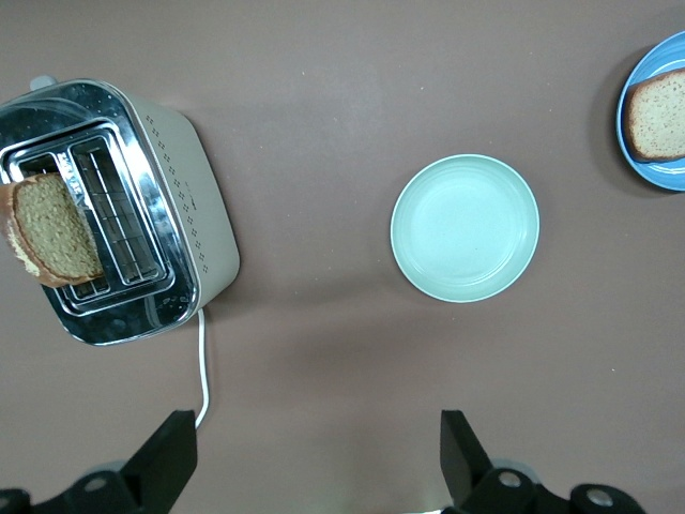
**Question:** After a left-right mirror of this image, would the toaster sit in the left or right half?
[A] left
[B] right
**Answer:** B

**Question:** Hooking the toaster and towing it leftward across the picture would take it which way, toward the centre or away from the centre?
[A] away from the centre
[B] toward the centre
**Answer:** A

